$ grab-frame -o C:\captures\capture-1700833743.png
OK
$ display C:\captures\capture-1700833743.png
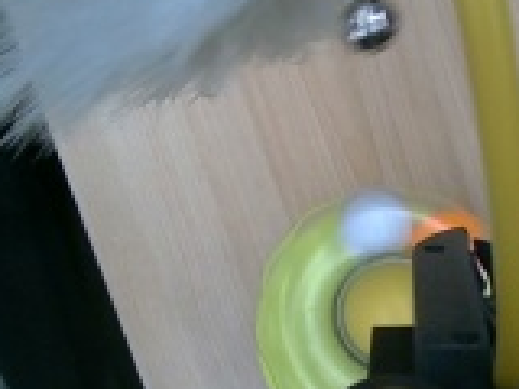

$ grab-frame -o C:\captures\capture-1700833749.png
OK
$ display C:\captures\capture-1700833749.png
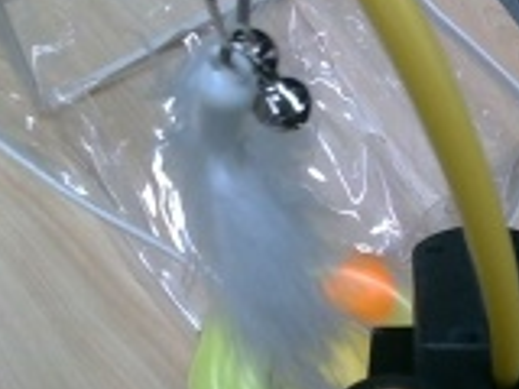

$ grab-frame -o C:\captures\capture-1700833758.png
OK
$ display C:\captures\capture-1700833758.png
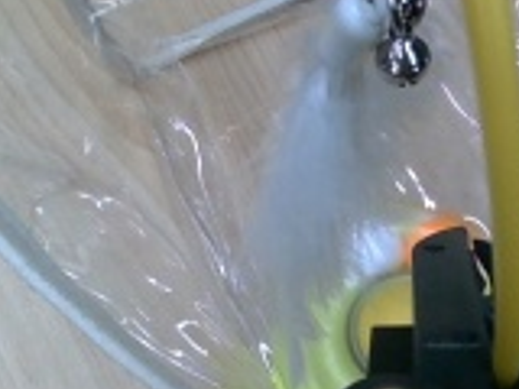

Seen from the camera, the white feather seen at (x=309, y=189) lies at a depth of 34.6 centimetres.
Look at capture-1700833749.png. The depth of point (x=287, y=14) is 56.0 centimetres.
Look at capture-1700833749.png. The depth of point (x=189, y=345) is 48.8 centimetres.
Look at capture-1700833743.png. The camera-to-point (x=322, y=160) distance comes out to 31.3 centimetres.
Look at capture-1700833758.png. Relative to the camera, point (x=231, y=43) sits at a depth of 36.5 centimetres.
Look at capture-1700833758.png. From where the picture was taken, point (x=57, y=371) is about 33.7 centimetres away.
